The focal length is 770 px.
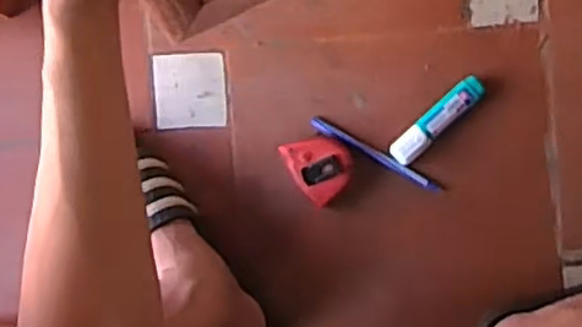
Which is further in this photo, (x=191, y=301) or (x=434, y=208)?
(x=434, y=208)

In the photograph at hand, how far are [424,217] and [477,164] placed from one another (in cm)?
7.1

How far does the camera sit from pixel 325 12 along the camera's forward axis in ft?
2.371

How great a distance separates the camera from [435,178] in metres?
0.730

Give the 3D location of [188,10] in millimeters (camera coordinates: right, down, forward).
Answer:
(-83, -124, 626)

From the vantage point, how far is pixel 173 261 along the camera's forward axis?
62.6cm

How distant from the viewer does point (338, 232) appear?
2.390ft

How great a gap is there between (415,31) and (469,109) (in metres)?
0.090

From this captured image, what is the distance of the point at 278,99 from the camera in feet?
2.368

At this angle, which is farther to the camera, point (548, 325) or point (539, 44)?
point (539, 44)

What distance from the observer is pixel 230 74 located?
723 mm

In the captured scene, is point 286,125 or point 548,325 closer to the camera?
point 548,325

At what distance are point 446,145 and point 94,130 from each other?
14.82 inches

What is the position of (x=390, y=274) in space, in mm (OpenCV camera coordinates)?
(96, 107, 737)

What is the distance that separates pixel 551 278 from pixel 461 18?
26.2 centimetres

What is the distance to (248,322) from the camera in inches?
26.24

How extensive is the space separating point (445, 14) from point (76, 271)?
44.6 centimetres

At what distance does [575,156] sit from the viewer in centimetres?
72.1

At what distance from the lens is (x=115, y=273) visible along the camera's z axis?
17.38 inches

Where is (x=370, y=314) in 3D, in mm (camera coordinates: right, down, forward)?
(76, 145, 735)

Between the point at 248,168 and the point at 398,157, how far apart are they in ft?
0.462
